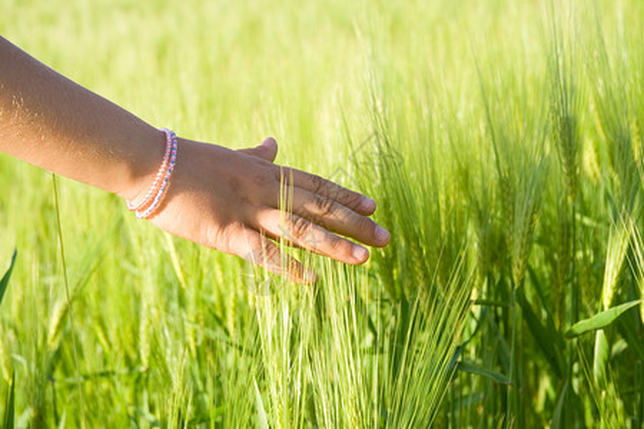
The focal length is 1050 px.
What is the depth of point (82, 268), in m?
0.78
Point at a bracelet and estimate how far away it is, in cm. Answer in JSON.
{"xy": [158, 182], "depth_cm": 63.3}
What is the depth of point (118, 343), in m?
0.79
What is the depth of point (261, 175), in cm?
65.2
